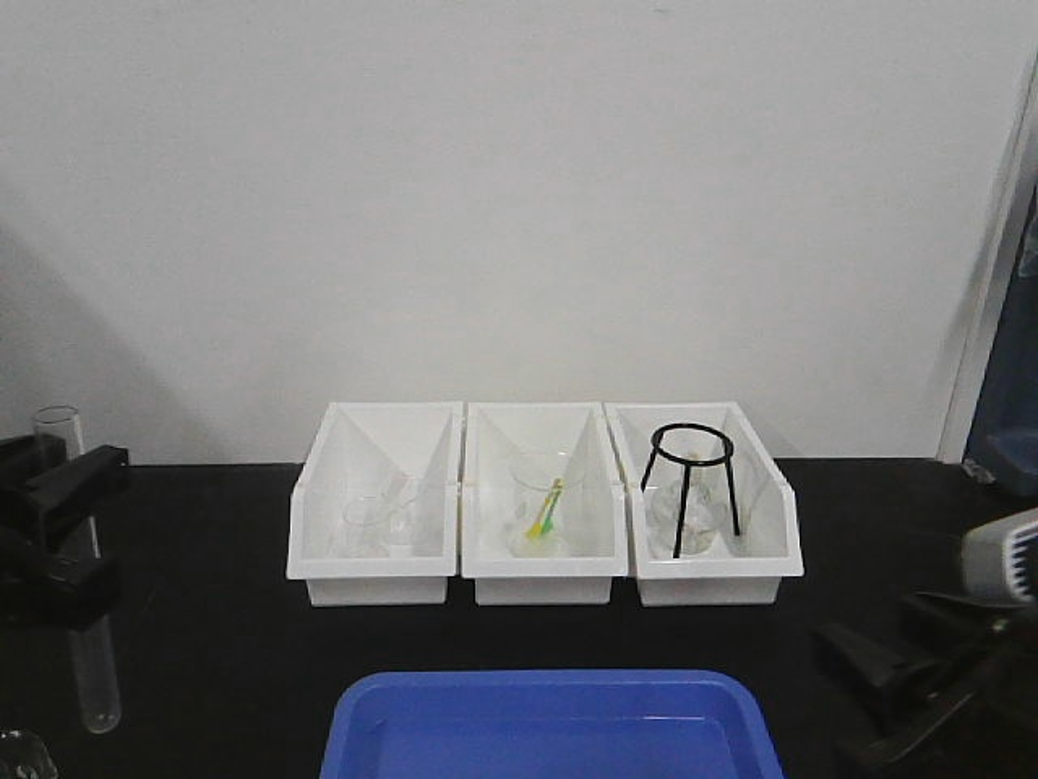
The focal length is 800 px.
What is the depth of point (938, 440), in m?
1.01
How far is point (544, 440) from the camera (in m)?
0.93
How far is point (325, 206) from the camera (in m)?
0.88
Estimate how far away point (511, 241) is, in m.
0.91
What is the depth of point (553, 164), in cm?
86.8
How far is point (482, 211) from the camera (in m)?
0.89
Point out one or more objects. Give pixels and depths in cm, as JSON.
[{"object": "black wire tripod stand", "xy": [675, 426], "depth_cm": 91.4}, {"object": "glass flask in right bin", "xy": [704, 528], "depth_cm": 85.3}, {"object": "grey pegboard drying rack", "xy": [1004, 442], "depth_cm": 96.3}, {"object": "beaker in middle bin", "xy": [539, 490], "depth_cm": 93.7}, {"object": "glassware in left bin", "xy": [372, 525], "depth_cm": 85.7}]
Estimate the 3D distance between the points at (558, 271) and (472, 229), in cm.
10.9
